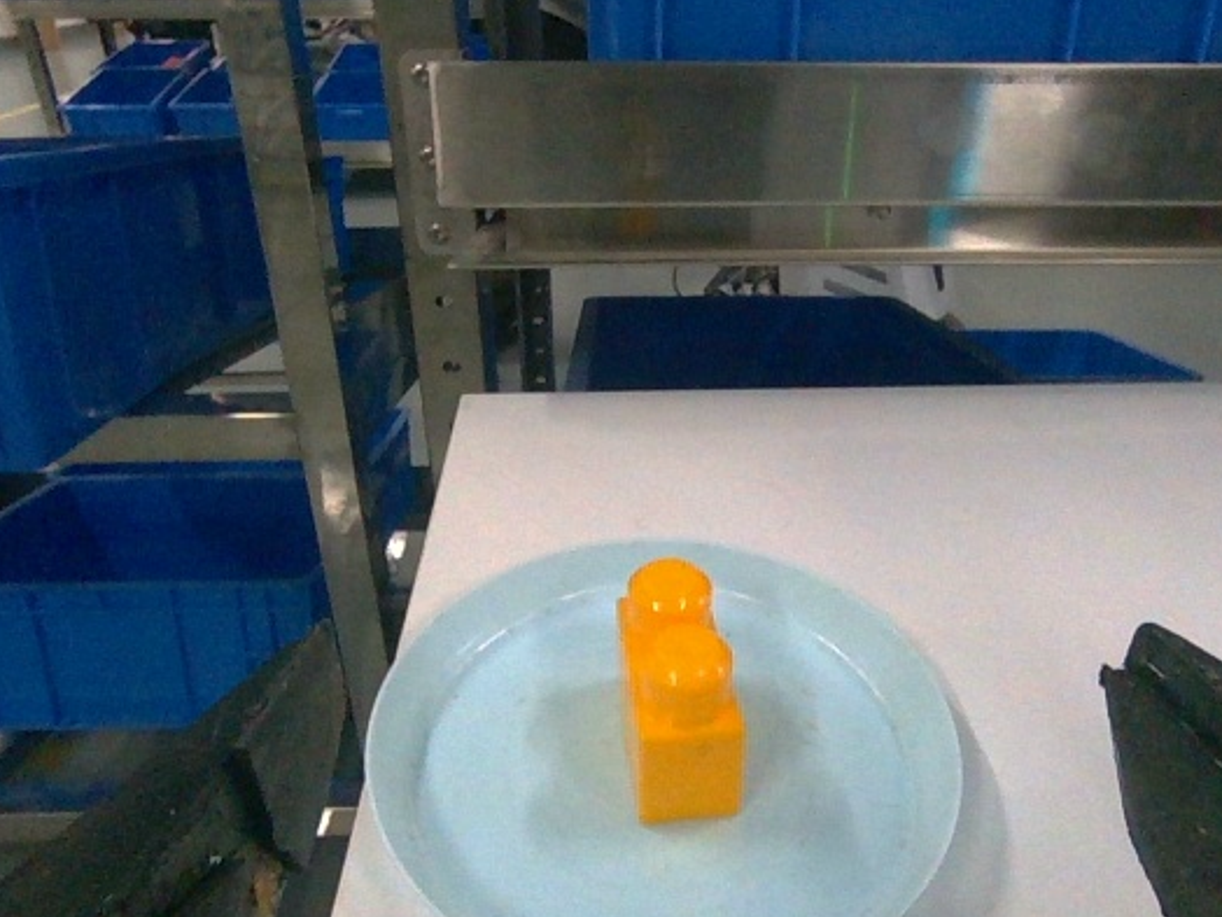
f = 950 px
If one arm comes in from the left edge of the photo and another from the right, which arm is nearer to the blue bin at (85, 626), left or right?
Answer:
Left.
Would the test x < width / 2 evaluate to true for the blue bin at (85, 626)?
Answer:
Yes.
